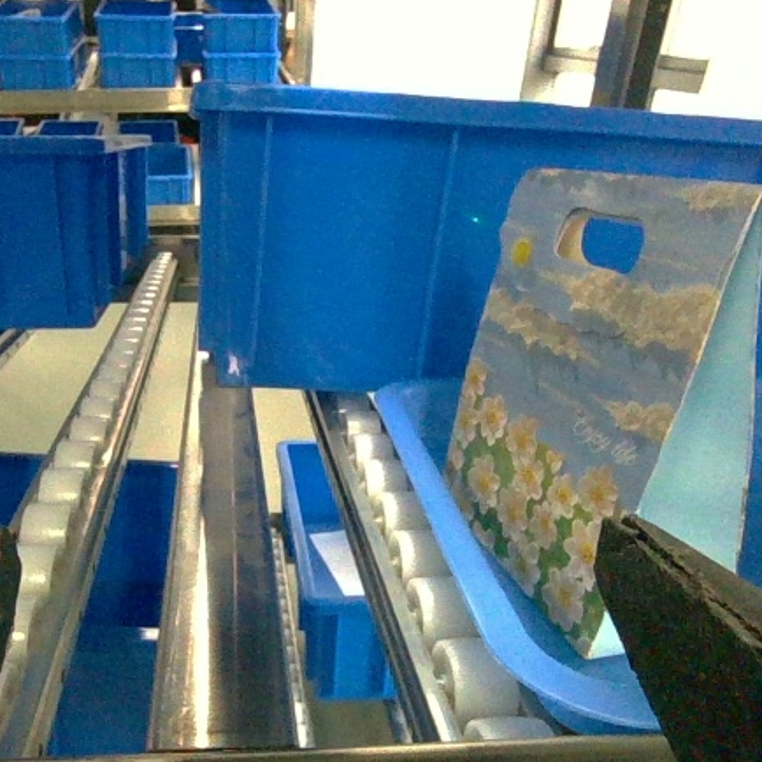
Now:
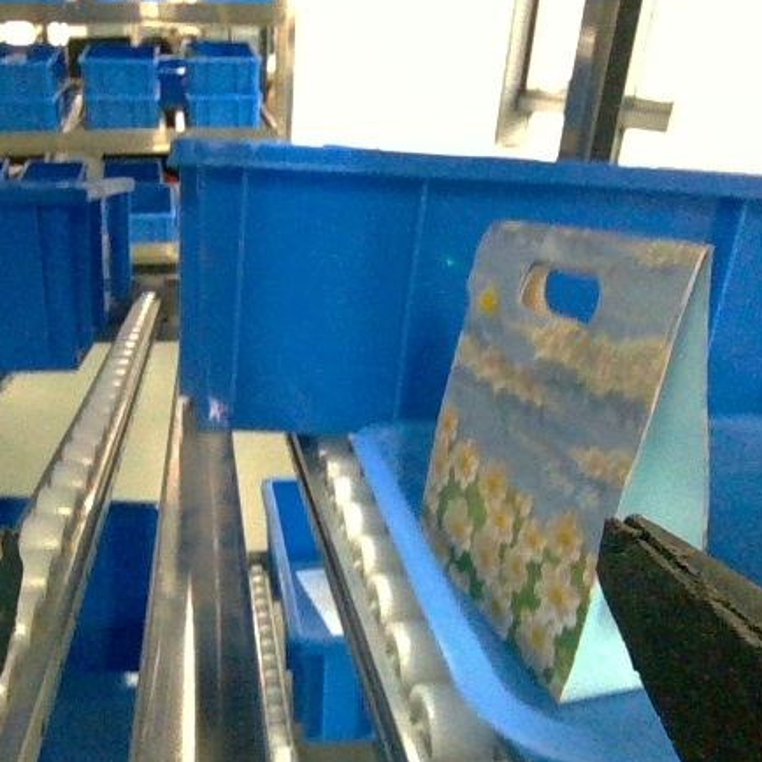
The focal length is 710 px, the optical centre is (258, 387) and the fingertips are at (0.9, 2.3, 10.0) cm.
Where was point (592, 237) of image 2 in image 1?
[637, 182]
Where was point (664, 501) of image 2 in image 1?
[705, 456]
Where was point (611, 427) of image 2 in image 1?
[652, 379]
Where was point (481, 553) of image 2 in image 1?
[508, 510]
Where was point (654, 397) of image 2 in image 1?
[700, 347]
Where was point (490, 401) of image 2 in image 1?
[521, 355]
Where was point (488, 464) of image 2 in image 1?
[518, 420]
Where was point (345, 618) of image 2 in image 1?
[365, 575]
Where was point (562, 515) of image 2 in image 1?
[596, 470]
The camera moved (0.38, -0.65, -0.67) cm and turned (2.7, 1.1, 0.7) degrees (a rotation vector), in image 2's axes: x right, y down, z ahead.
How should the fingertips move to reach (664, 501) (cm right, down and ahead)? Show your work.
In image 1: (705, 456)
Lens distortion: small
Corrected for the turn = (705, 456) rotated by (-2.7, -1.1, -0.7) degrees = (690, 484)
Shift in x = 690 - 664 = 26 px
Pixels from centre = 690 - 258 = 432 px
Depth = (focal length * move right - pixels from centre * move ahead) / shift = (710 * 0.38 - 432 * (-0.67)) / 26 = (269.8 - (-289.44)) / 26 = 559.24 / 26 = 21.5 cm
Right of the camera = (x - centre x) * depth / focal length = (664 - 258) * 21.5 / 710 = 12.3 cm
Down from the camera = (y - centre y) * depth / focal length = (501 - 387) * 21.5 / 710 = 3.5 cm
Offset = (right, down, depth) - fingertips = (12.3, 3.5, 21.5) - (0.9, 2.3, 10.0) = (11.4, 1.2, 11.5) cm
Between the fingers? no
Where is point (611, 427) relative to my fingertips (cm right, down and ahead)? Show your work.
In image 1: (652, 379)
Lens distortion: small
Corrected for the turn = (652, 379) rotated by (-2.7, -1.1, -0.7) degrees = (635, 408)
Shift in x = 635 - 611 = 24 px
Pixels from centre = 635 - 258 = 377 px
Depth = (focal length * move right - pixels from centre * move ahead) / shift = (710 * 0.38 - 377 * (-0.67)) / 24 = (269.8 - (-252.59)) / 24 = 522.39 / 24 = 21.8 cm
Right of the camera = (x - centre x) * depth / focal length = (611 - 258) * 21.8 / 710 = 10.8 cm
Down from the camera = (y - centre y) * depth / focal length = (427 - 387) * 21.8 / 710 = 1.2 cm
Offset = (right, down, depth) - fingertips = (10.8, 1.2, 21.8) - (0.9, 2.3, 10.0) = (9.9, -1.1, 11.8) cm
Between the fingers? no
